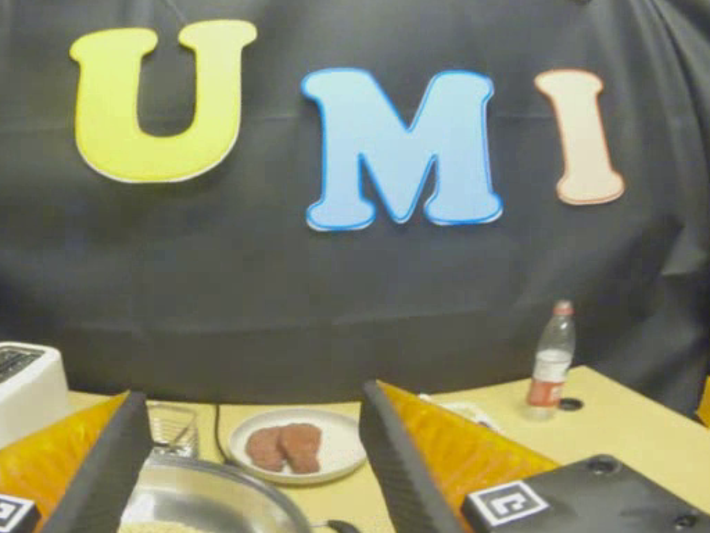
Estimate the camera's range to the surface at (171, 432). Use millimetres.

About 530 millimetres

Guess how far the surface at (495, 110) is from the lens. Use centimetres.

About 81.4 centimetres

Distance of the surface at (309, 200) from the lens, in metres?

About 0.758 metres

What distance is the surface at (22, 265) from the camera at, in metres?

About 0.644 metres

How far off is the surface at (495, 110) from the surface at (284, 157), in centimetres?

About 44.2 centimetres

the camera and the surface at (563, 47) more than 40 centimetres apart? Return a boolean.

True

